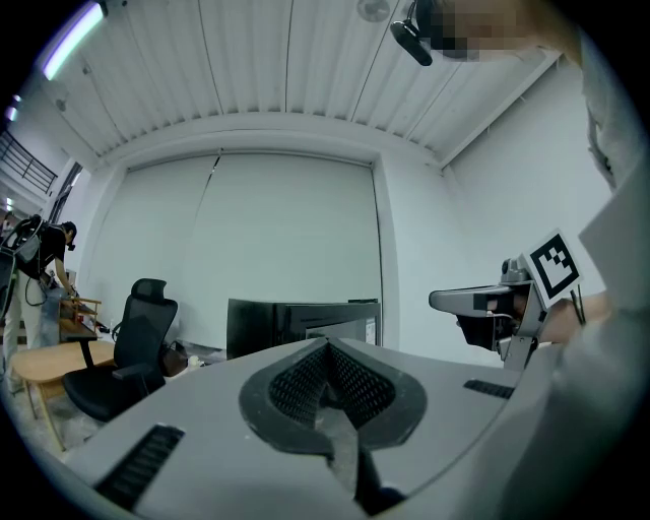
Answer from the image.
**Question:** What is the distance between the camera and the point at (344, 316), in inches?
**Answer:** 13.8 in.

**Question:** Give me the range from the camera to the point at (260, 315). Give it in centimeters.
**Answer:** 29.5 cm.

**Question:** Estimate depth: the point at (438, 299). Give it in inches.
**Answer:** 7.2 in.

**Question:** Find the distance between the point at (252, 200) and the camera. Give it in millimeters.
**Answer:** 1268 mm.

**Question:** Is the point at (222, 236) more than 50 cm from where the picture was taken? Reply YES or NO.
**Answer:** YES.

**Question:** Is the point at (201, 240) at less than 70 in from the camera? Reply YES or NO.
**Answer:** YES.

